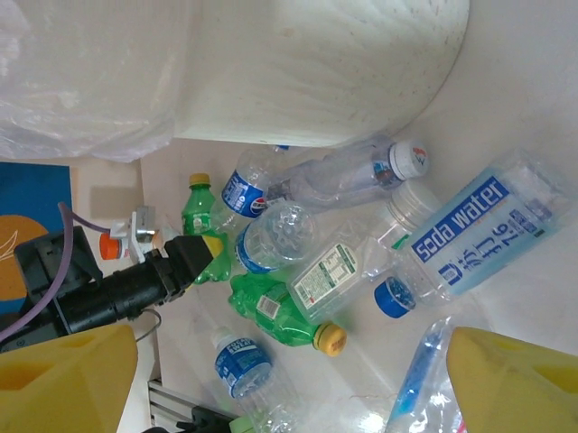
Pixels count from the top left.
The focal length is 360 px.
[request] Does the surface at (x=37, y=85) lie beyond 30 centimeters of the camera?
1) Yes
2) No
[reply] 2)
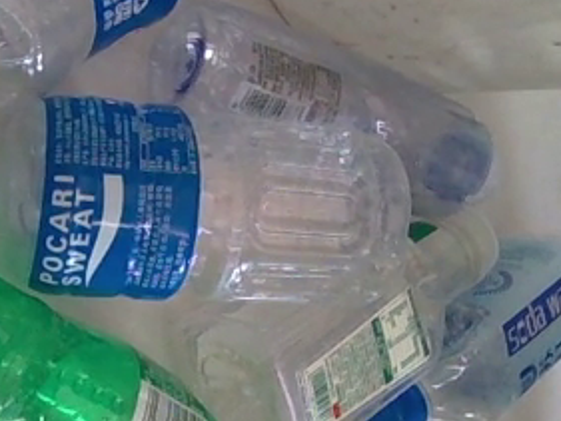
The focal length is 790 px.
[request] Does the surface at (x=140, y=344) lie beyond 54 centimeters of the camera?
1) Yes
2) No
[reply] 2)
